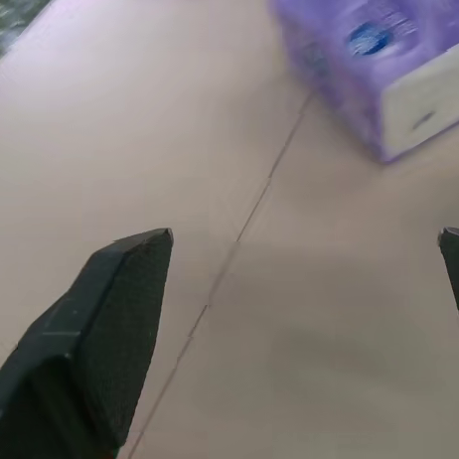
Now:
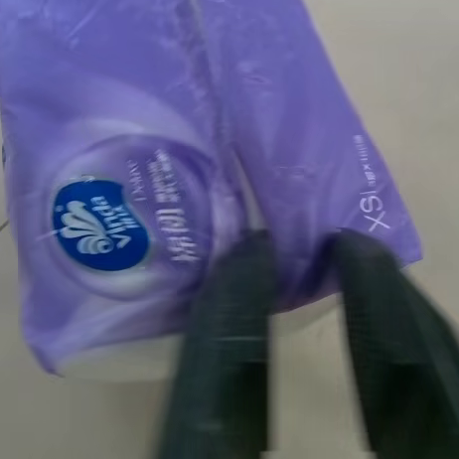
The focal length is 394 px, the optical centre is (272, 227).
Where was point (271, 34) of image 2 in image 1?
out of view
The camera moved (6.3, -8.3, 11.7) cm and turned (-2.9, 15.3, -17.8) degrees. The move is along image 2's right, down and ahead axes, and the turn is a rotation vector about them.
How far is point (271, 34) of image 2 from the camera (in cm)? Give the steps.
In image 1: out of view, so can't triangulate
Estimated depth ≈ 12.4 cm
